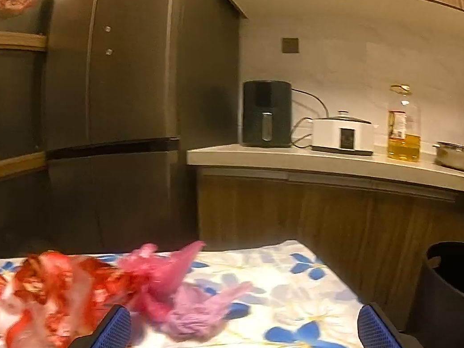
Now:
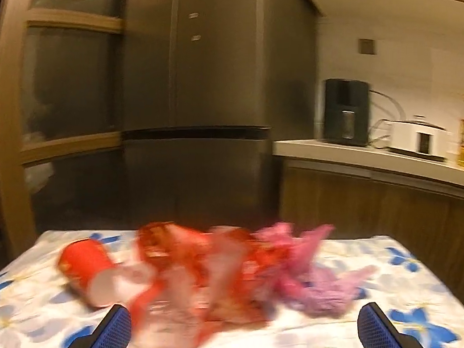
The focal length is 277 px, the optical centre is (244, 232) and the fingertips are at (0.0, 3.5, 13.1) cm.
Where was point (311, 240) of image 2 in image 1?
[177, 261]
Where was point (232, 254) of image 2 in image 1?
[84, 284]
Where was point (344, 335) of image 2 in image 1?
out of view
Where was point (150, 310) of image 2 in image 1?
[19, 339]
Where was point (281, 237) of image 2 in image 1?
[146, 260]
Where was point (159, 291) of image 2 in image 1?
[26, 321]
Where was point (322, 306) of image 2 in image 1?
[183, 330]
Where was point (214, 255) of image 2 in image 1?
[72, 285]
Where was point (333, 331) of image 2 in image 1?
out of view
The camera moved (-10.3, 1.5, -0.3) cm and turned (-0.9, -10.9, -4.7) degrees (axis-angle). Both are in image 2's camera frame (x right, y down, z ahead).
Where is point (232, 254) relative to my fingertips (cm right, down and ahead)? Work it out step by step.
In image 1: (84, 284)
Lens distortion: too large to triangulate
Estimated depth ≈ 26.4 cm
Right of the camera = (x − centre x) × depth / focal length = (232 − 244) × 26.4 / 277 = -1.1 cm
Down from the camera = (y − centre y) × depth / focal length = (254 − 232) × 26.4 / 277 = 2.1 cm
From the fingertips = (right, down, depth) − fingertips = (-1.1, 2.1, 26.4) − (0.0, 3.5, 13.1) = (-1.1, -1.4, 13.3) cm
Between the fingers? no
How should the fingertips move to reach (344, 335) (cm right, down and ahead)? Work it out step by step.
In image 1: out of view, so can't triangulate
Estimated depth ≈ 25.9 cm
Right of the camera ≈ 10.4 cm
Down from the camera ≈ 10.6 cm
From the fingertips = (right, down, depth) − fingertips = (10.4, 10.6, 25.9) − (0.0, 3.5, 13.1) = (10.4, 7.1, 12.8) cm
Between the fingers? no
